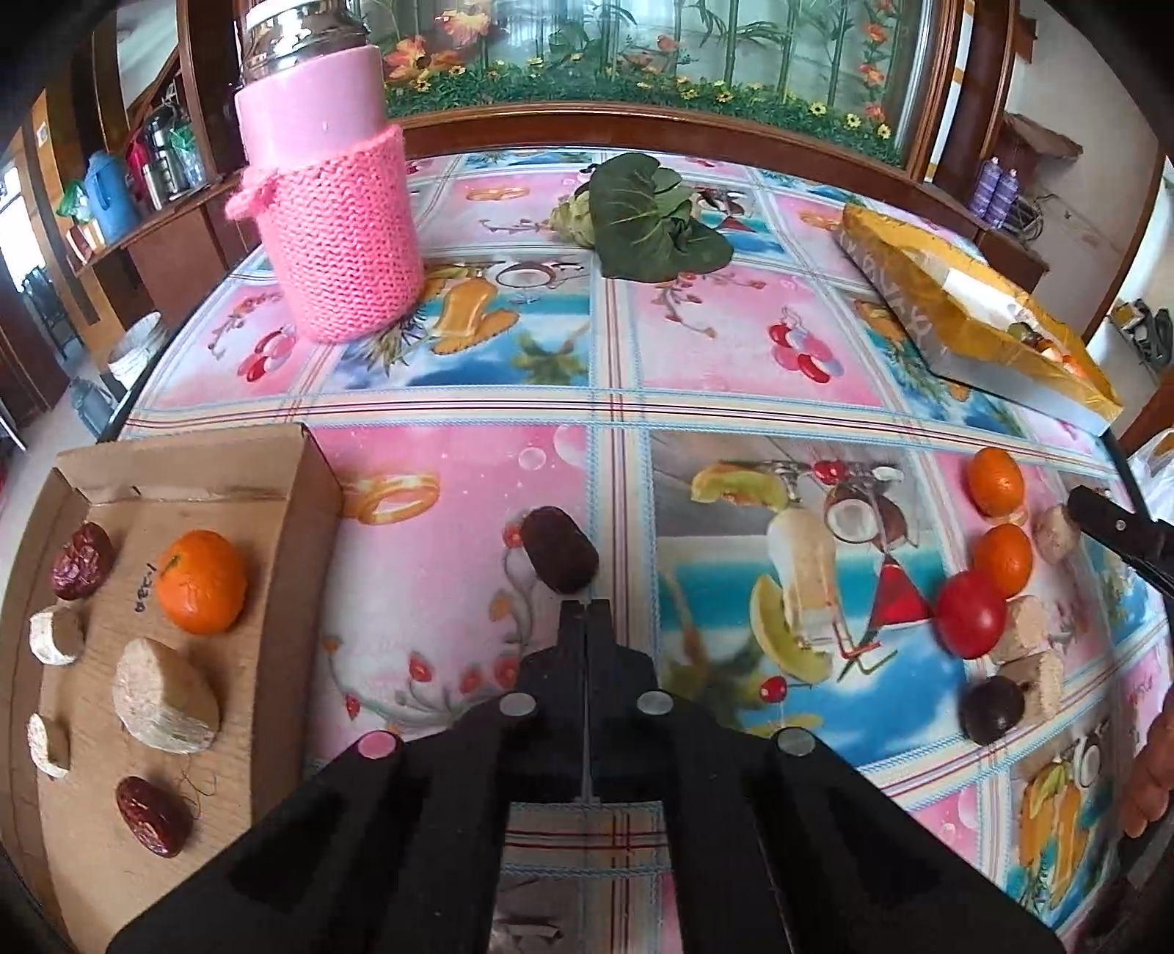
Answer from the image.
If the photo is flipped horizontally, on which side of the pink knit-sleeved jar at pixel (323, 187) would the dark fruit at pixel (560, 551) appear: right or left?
Left
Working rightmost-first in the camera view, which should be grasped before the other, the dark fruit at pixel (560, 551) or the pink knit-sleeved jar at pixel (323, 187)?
The dark fruit
